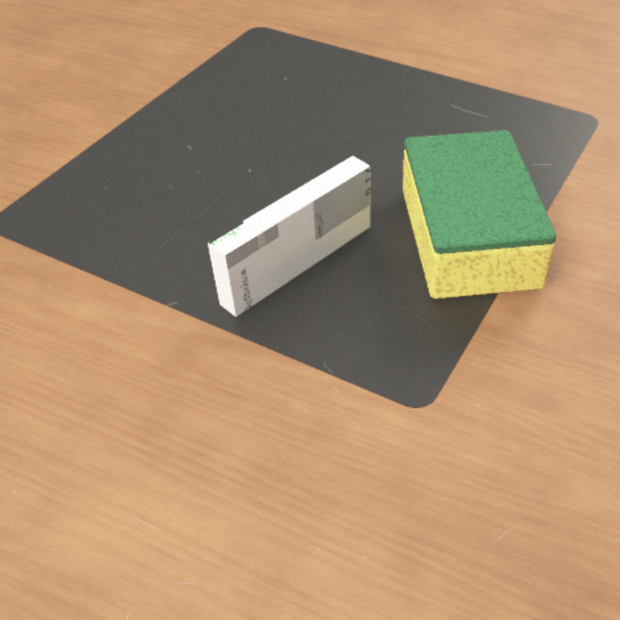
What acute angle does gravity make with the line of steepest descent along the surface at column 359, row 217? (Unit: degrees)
0°.
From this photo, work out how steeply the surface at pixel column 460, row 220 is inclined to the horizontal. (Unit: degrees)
0°.
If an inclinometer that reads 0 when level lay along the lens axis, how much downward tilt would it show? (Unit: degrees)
46°.
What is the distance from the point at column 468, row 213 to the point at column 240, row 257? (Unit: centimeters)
12.0 centimetres.
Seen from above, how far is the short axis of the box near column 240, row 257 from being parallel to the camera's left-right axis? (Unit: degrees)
50°.
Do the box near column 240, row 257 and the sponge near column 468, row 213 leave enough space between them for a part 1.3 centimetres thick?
Yes.
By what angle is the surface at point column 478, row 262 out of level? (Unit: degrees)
90°.
